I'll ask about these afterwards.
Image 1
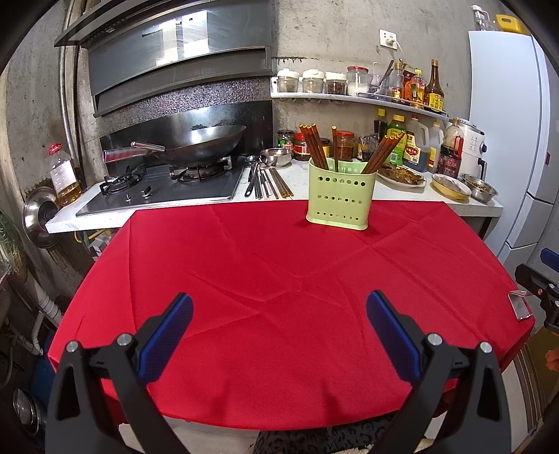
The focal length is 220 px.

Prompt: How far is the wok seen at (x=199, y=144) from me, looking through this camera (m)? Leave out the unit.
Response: 0.553

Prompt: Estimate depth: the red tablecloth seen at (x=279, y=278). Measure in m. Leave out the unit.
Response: 0.354

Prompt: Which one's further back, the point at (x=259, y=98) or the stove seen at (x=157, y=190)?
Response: point at (x=259, y=98)

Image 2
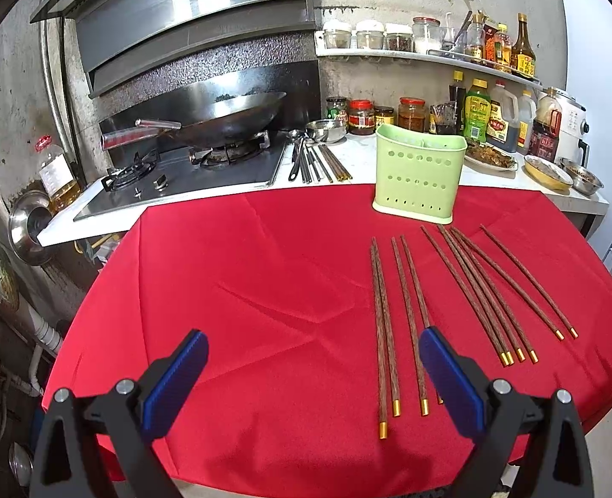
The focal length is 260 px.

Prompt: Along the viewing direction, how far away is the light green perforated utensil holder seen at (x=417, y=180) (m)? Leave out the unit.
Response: 0.369

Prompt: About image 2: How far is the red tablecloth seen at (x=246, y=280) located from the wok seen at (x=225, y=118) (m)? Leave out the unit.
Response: 0.387

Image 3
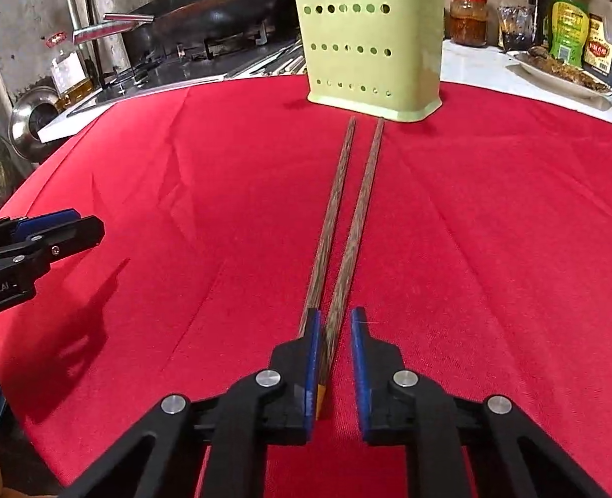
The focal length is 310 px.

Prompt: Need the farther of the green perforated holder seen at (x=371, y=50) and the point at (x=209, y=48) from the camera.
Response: point at (x=209, y=48)

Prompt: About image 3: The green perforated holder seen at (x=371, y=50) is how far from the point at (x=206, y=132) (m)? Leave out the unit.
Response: 0.189

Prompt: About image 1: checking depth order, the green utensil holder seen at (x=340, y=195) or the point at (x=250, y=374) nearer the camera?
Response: point at (x=250, y=374)

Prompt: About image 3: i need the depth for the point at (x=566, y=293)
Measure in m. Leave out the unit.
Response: 0.121

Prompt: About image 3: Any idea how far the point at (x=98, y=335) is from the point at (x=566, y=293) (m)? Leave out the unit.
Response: 0.271

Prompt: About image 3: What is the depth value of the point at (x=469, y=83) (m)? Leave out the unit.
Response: 0.340

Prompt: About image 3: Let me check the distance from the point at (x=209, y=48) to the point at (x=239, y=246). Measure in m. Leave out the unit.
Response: 0.617

